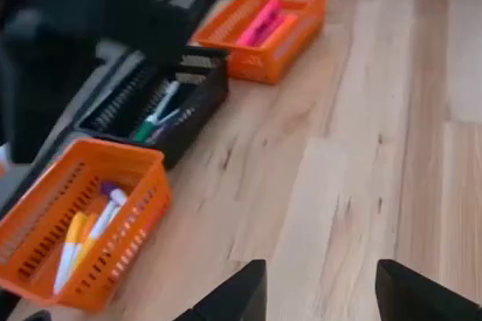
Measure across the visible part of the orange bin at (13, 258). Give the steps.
Real size: about 11.7 cm
Opposite edges: (29, 191), (135, 256)
Size in the image = sqrt((135 - 29)^2 + (256 - 191)^2) = 124 px
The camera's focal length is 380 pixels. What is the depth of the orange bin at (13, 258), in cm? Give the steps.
Depth = focal length * real size / size in the image = 380 * 11.7 / 124 = 35.9 cm
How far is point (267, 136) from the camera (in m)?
0.407
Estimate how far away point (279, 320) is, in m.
0.286
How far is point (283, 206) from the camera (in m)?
0.347
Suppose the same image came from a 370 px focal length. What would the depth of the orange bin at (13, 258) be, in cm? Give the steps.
Depth = focal length * real size / size in the image = 370 * 11.7 / 124 = 34.9 cm
